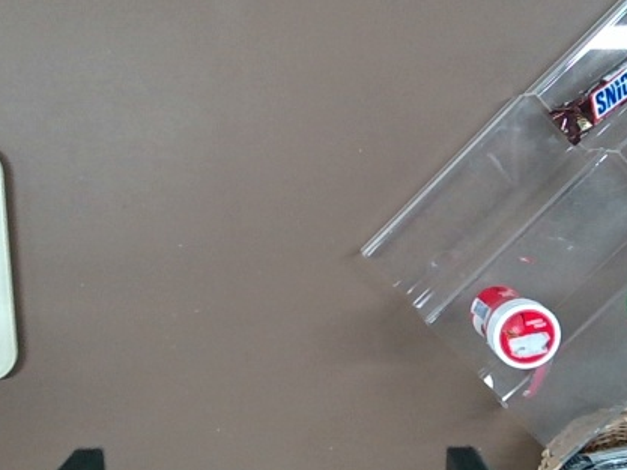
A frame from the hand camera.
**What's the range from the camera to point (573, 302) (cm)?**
60.8 cm.

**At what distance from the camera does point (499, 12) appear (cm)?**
58.6 cm.

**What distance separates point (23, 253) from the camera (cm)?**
63.4 cm.

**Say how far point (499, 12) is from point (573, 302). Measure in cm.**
29.9 cm.

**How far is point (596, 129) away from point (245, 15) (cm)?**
35.4 cm.

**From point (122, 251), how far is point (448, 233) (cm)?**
34.1 cm.

